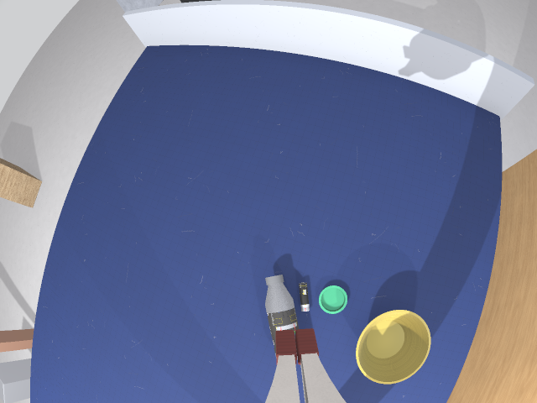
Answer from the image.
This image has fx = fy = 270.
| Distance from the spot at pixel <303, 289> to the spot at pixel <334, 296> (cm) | 5.8 centimetres |
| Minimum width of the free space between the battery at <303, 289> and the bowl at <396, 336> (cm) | 10.0 centimetres |
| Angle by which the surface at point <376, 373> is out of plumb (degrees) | 21° |
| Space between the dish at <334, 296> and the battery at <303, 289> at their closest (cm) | 1.7 centimetres |
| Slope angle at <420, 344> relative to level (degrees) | 69° |
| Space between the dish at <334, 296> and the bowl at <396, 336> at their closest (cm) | 5.3 centimetres |
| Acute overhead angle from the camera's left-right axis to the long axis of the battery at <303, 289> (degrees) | 85° |
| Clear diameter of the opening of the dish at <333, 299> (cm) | 4.2 centimetres |
